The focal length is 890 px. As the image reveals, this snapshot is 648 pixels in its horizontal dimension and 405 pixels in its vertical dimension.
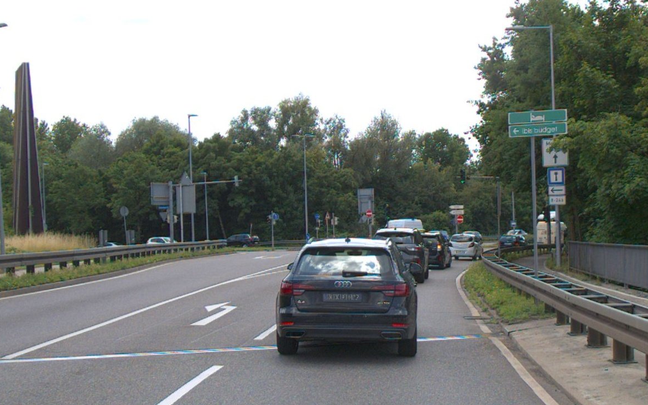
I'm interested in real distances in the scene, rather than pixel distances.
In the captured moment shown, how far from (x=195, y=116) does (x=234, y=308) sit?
39982 mm

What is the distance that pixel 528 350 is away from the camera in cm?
1144

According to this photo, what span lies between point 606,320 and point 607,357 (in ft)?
2.48

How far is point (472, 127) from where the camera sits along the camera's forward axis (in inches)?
1882

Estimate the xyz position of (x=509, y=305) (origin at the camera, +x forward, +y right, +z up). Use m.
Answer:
(17.07, 3.57, -1.89)

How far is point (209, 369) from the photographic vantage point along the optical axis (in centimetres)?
997

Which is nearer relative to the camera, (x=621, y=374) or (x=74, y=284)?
(x=621, y=374)

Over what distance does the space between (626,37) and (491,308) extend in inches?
650

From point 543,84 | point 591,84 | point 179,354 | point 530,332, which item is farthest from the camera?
point 543,84

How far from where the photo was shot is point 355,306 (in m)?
10.3

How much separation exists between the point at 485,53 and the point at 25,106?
98.4 ft

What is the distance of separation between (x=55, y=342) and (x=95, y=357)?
70.2 inches

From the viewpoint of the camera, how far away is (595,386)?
856cm

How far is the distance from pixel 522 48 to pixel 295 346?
34.5 meters

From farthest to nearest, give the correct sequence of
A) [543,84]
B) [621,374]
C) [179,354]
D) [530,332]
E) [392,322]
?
[543,84], [530,332], [179,354], [392,322], [621,374]

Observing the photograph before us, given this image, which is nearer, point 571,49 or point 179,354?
point 179,354

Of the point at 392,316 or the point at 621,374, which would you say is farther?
the point at 392,316

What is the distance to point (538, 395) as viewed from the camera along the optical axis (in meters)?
8.38

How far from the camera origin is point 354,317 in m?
10.1

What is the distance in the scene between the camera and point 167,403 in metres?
7.95

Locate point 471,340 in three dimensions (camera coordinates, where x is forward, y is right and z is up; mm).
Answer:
(12966, 2165, -1921)

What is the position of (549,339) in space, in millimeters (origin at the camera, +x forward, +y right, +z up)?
(12088, 3077, -1785)

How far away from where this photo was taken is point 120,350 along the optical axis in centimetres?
1172
